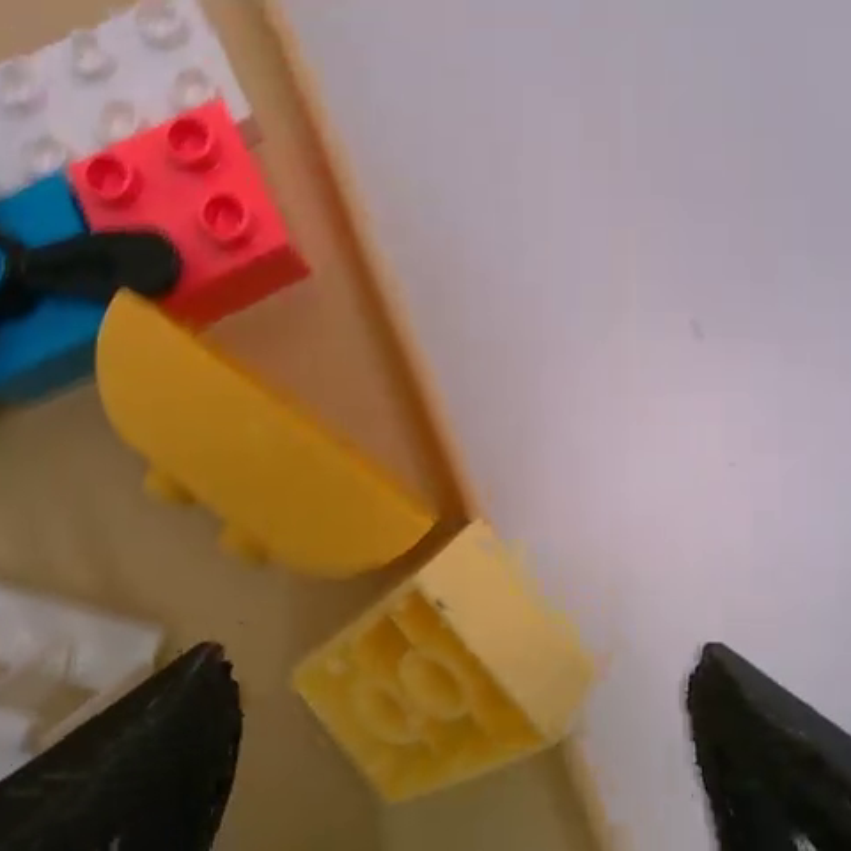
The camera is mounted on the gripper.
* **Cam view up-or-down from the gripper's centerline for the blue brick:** up
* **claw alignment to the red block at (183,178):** 2.0 inches left and 2.3 inches up
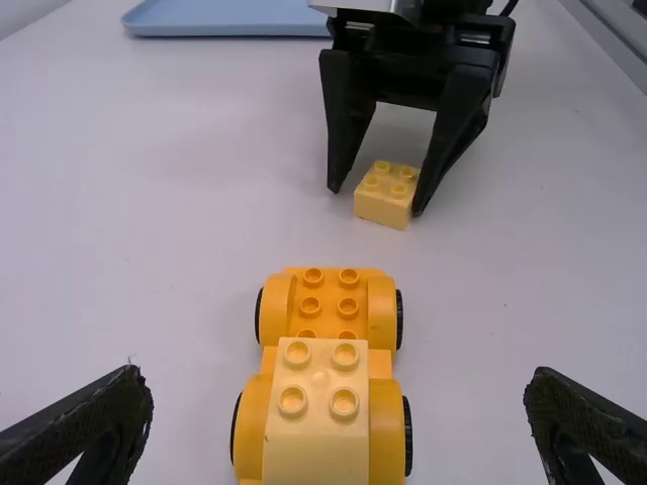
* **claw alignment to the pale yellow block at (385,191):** 1.2 inches right and 0.1 inches up
